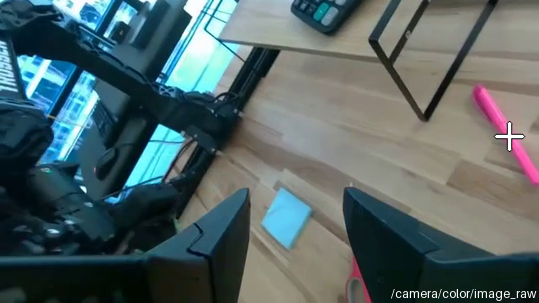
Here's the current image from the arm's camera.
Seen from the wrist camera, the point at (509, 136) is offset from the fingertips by 25 centimetres to the right.
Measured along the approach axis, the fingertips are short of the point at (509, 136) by 20 centimetres.
